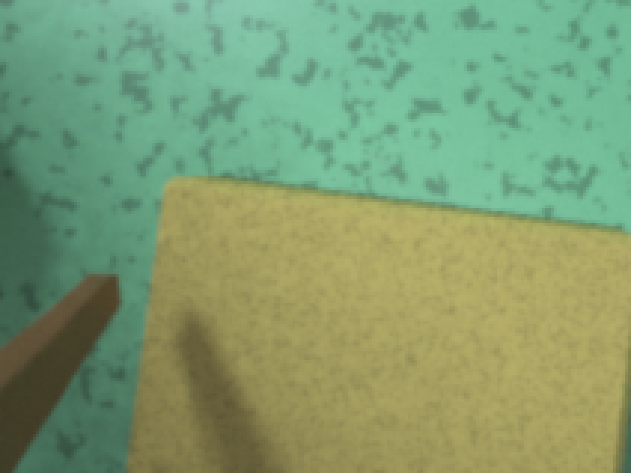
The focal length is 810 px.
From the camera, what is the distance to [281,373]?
17.4 centimetres

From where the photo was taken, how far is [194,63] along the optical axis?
0.20m

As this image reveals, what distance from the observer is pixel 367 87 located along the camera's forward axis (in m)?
0.19

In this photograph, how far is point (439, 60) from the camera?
0.607ft

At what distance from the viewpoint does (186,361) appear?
178mm

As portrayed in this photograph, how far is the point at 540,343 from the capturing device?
0.16 meters
